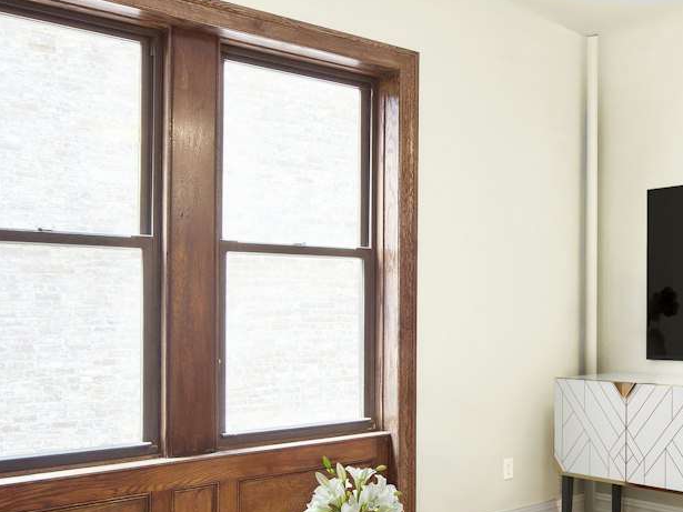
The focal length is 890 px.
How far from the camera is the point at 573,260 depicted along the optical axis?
15.8 ft

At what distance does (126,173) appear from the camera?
141 inches

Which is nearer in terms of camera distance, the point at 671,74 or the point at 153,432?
the point at 153,432

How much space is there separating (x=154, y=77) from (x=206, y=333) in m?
1.01

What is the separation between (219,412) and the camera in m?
3.67

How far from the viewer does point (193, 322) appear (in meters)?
3.59

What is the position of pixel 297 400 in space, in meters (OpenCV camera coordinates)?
(-0.17, 0.63, 3.95)

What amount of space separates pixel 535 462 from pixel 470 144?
5.61 feet

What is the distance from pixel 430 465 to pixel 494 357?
0.65m

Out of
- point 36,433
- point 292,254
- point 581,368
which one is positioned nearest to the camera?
point 36,433

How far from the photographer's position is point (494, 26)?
453 centimetres

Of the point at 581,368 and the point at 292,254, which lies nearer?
the point at 292,254

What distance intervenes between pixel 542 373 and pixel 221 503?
74.3 inches

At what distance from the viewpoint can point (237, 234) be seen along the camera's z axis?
381 cm

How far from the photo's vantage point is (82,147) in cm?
350

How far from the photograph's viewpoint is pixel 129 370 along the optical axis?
3550mm

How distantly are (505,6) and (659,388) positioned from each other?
210 cm

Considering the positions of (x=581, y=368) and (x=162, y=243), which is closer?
(x=162, y=243)

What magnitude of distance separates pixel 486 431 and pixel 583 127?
71.9 inches

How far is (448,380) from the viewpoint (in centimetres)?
423

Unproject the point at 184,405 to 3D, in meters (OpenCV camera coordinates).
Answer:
(-0.57, 0.58, 3.54)

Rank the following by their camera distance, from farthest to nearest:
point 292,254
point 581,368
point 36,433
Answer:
1. point 581,368
2. point 292,254
3. point 36,433

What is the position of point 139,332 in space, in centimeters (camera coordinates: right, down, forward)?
(-74, 30, 358)
